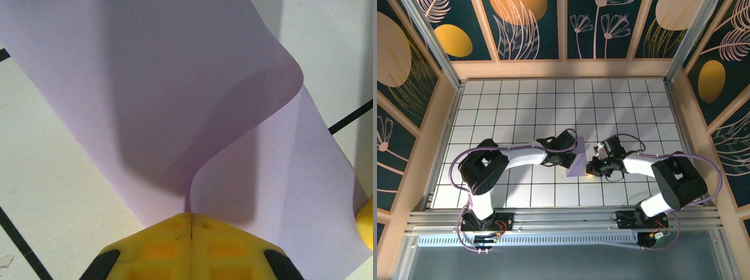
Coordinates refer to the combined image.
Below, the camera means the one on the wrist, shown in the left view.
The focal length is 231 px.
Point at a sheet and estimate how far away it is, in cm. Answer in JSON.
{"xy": [146, 87], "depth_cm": 9.8}
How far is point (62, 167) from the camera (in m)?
0.09
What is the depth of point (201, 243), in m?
0.07
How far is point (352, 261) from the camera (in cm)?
11.7
